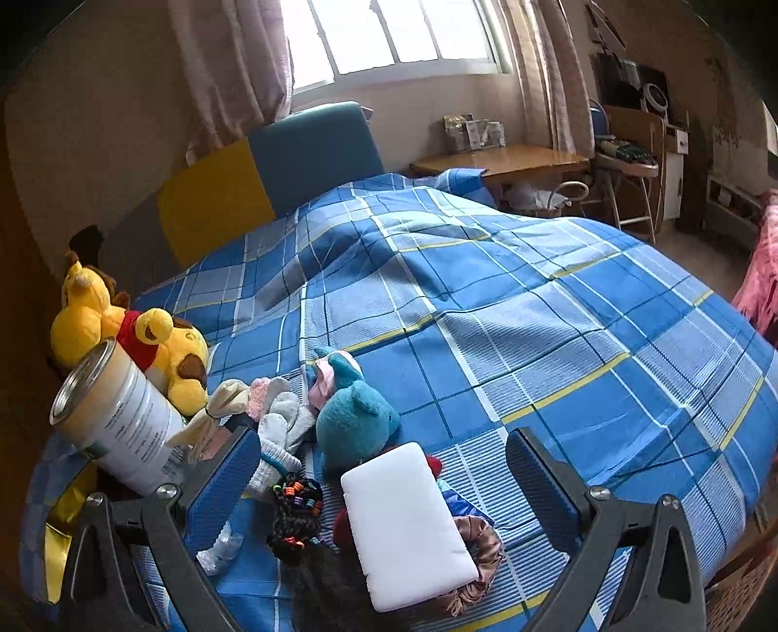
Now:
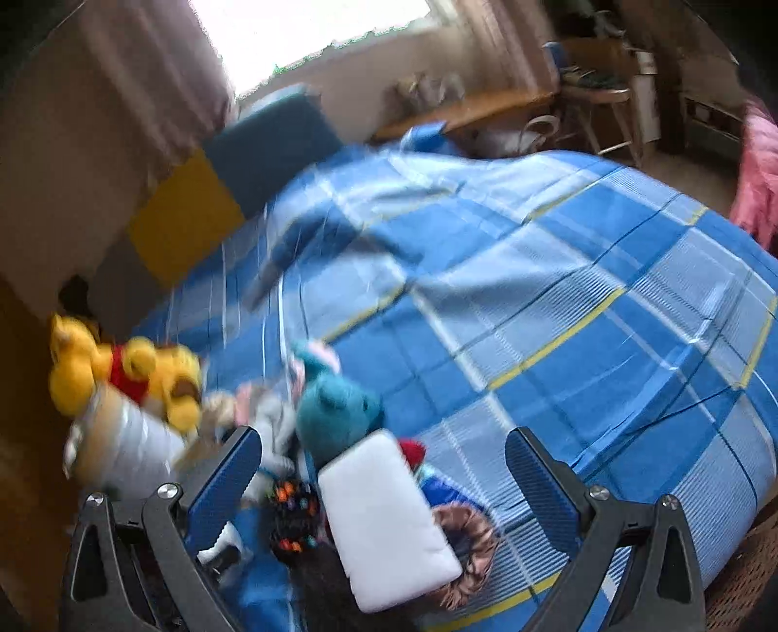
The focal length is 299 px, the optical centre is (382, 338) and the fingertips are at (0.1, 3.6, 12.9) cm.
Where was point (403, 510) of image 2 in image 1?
[429, 515]
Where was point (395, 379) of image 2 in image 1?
[414, 399]
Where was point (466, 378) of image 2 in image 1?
[482, 410]
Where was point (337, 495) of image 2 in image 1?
[363, 495]
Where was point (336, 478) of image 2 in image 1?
[365, 479]
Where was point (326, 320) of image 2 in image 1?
[349, 331]
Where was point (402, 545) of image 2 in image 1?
[425, 547]
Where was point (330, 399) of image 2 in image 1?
[364, 404]
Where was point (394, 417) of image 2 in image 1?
[409, 434]
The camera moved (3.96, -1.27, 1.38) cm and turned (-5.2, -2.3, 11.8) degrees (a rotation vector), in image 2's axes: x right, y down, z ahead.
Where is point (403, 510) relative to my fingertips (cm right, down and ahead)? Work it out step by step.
Same point in image 1: (429, 515)
Lens distortion: too large to triangulate
Depth by eye ≈ 13.4 cm
Right of the camera ≈ 1.1 cm
Down from the camera ≈ 8.7 cm
From the fingertips = (right, down, depth) − fingertips = (1.1, 8.7, 13.4) − (0.1, 3.6, 12.9) = (1.0, 5.1, 0.5) cm
Is that point where the fingertips would close? no
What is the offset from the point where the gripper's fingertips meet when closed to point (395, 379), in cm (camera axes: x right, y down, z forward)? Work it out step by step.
Same point in image 1: (414, 399)
Lens distortion: small
Corrected for the turn = (414, 399) rotated by (5.2, 2.3, -11.8) degrees = (435, 363)
Disparity in x = 435 − 395 = 40 px
Pixels from centre = 435 − 382 = 53 px
Depth = (focal length × move right − pixels from centre × move ahead) ÷ disparity = (299 × 3.96 − 53 × 1.38) ÷ 40 = (1184.04 − 73.14) ÷ 40 = 1110.9 ÷ 40 = 27.8 cm
Right of the camera = (x − centre x) × depth ÷ focal length = (395 − 382) × 27.8 ÷ 299 = 1.2 cm
Down from the camera = (y − centre y) × depth ÷ focal length = (379 − 338) × 27.8 ÷ 299 = 3.8 cm
From the fingertips = (right, down, depth) − fingertips = (1.2, 3.8, 27.8) − (0.1, 3.6, 12.9) = (1.1, 0.2, 14.9) cm
Is that point where the fingertips would close? no
